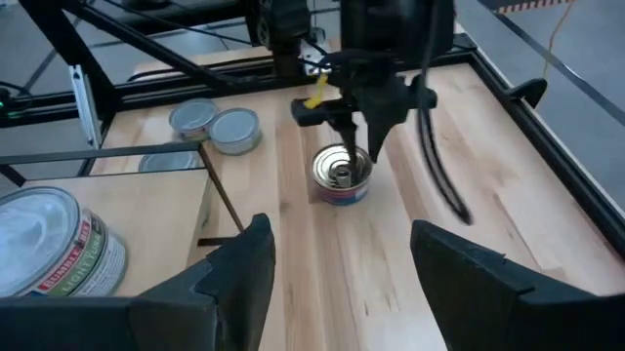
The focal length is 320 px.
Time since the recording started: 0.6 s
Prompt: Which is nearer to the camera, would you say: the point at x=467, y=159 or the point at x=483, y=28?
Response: the point at x=467, y=159

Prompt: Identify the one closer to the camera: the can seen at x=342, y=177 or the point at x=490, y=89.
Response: the can seen at x=342, y=177

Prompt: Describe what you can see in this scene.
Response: A black gripper reaches over a light wooden work surface, where another dark robotic gripper is positioned at a small can with a pull tab. More tins stand to the left, including a big one with a colourful label in the corner. A black frame runs around the table, and a grey floor shows beyond it.

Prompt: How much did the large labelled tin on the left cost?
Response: The photo doesn't show what it cost, so I can't tell.

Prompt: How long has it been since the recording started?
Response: It has been 0.6 s since the recording started.

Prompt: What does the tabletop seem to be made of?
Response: It seems to be made of light-coloured wood.

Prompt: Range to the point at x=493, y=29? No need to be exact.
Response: ~92 in

